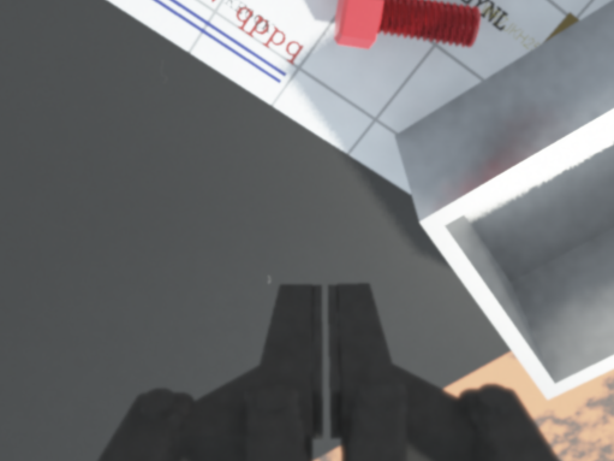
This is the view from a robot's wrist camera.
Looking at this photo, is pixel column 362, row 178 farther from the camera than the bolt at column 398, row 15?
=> Yes
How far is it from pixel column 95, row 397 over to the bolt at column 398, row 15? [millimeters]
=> 318 mm
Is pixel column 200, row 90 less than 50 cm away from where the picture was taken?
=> Yes
